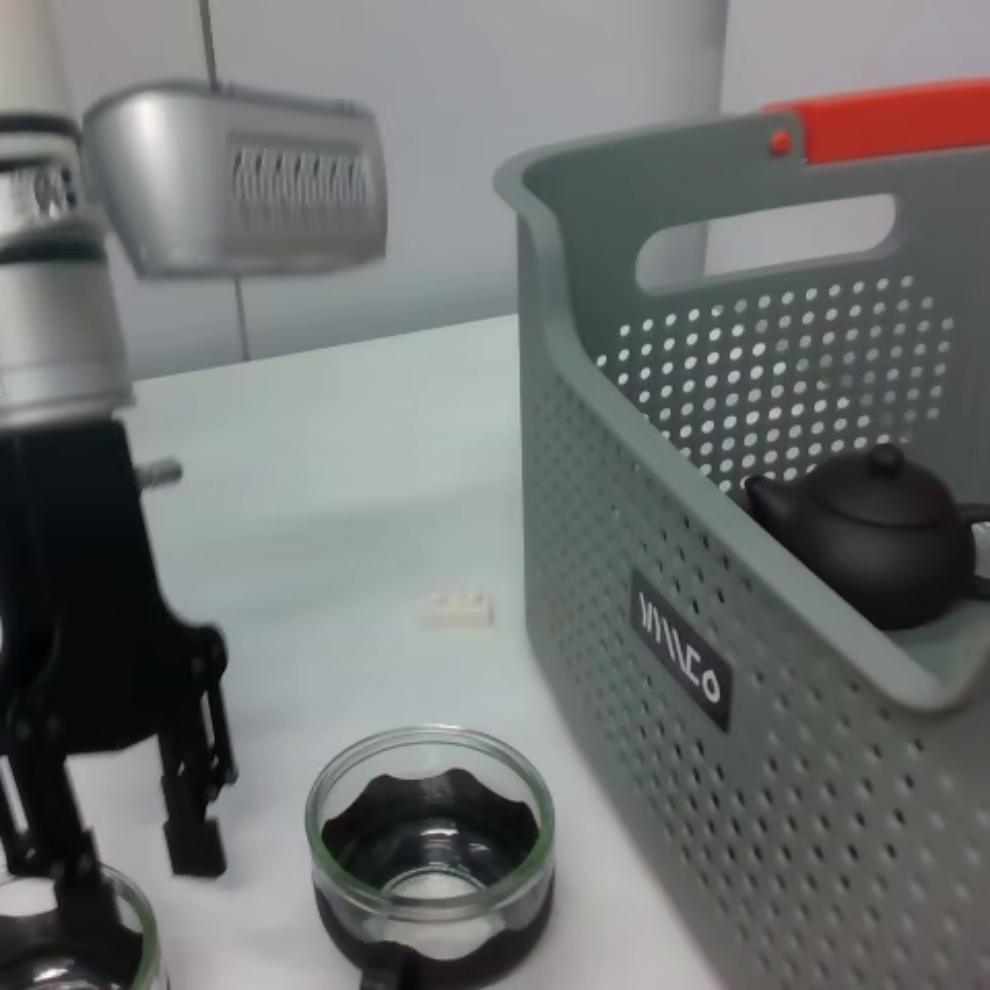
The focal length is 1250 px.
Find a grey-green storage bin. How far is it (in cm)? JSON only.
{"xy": [805, 793], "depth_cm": 30.1}
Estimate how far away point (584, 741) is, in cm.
44.2
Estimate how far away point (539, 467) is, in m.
0.443
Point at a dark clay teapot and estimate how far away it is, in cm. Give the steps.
Position in the image: (869, 520)
Endpoints: (856, 455), (899, 627)
Apparent span = sqrt((899 - 856)^2 + (627 - 455)^2) = 177 px
Physical span ≈ 7.0 cm
Distance = focal length * physical span / apparent span = 1250 * 7.0 / 177 = 49.4 cm
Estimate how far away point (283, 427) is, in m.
0.690
